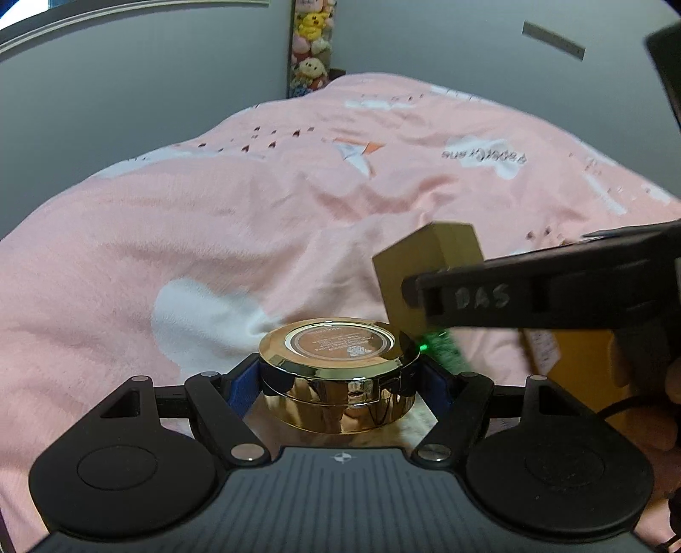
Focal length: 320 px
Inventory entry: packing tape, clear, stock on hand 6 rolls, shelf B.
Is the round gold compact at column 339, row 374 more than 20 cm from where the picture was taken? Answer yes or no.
no

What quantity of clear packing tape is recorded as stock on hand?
6 rolls

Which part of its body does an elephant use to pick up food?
An elephant uses its trunk to pick up food.

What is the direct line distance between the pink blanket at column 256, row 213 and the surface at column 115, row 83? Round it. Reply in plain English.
approx 111 cm

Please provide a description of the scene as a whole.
Pink fabric with white cloud shapes and other printed motifs covers a surface in front of a plain grey wall. In the foreground, a dark gripper grasps a round gold container, and another black device reaches in from the right with a gold box at its tip. Part of a hand is visible at the right edge, and a panel of colourful cartoon characters stands in the background.

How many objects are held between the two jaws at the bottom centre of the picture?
One object

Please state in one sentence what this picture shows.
A black gripper holds a shiny, round gold container above pink patterned fabric, while a second black device holds a gold box nearby.

